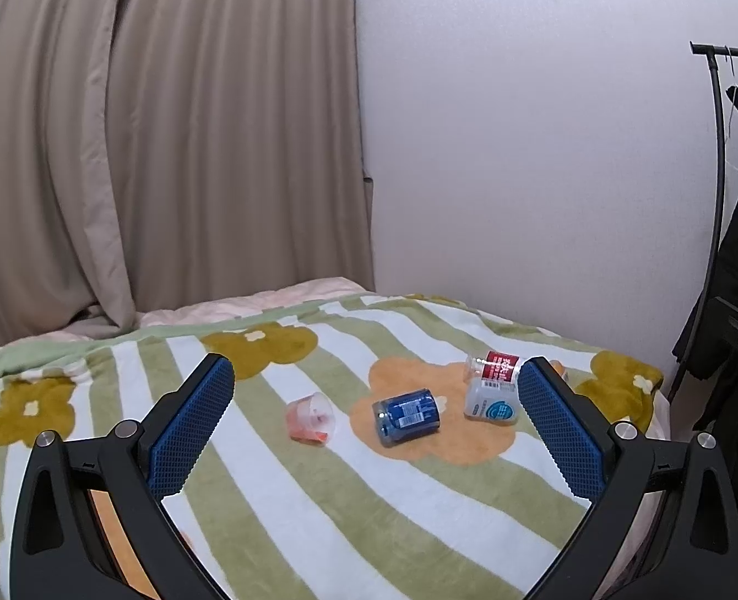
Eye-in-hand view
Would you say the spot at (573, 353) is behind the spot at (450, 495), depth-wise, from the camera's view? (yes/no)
yes
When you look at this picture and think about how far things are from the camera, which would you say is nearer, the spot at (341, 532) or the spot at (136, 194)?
the spot at (341, 532)
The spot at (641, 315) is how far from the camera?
62.6 cm
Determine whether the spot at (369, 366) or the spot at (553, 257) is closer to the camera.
the spot at (369, 366)
